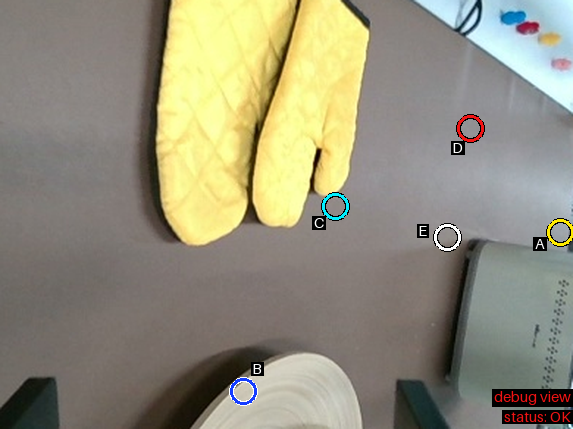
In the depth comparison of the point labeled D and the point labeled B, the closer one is the point labeled B.
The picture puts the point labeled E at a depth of 32.8 inches.
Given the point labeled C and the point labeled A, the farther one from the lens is the point labeled A.
